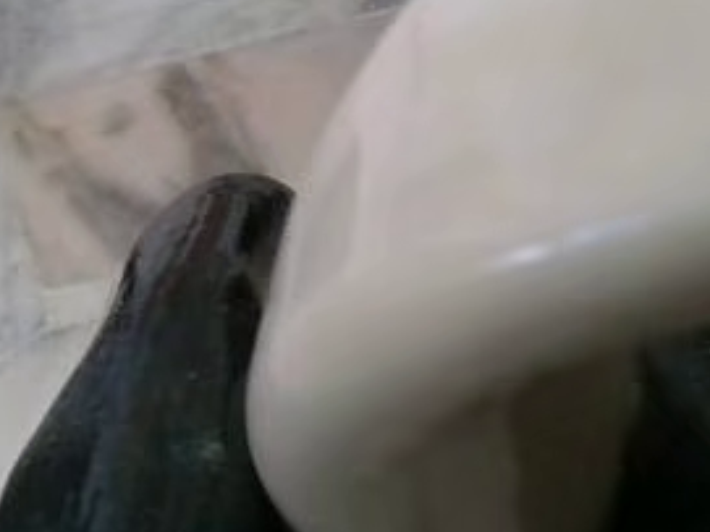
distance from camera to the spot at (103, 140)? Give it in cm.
115.8 cm.
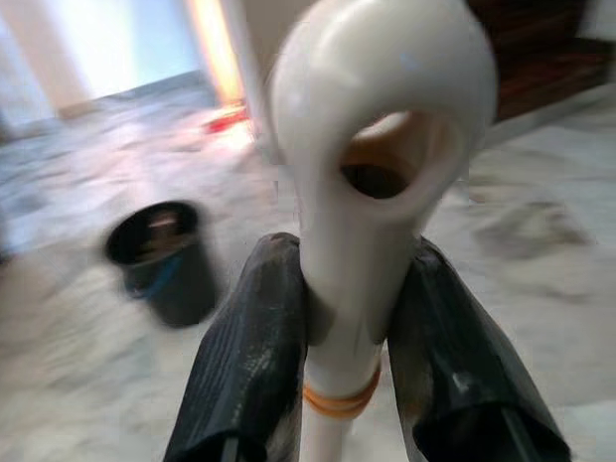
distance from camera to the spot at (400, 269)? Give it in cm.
7.2 cm.
